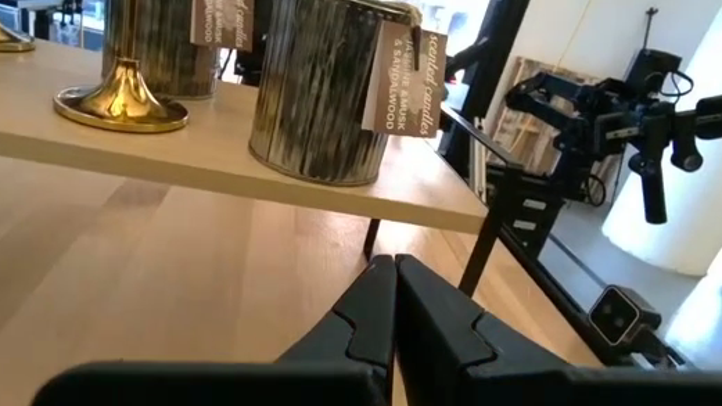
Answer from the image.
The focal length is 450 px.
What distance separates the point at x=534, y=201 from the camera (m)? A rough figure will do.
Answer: 0.9
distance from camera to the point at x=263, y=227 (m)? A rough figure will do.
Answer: 0.5
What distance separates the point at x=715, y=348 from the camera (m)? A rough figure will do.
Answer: 2.5
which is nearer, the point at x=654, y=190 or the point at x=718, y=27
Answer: point at x=654, y=190
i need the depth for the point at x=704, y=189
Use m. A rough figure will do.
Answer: 3.1
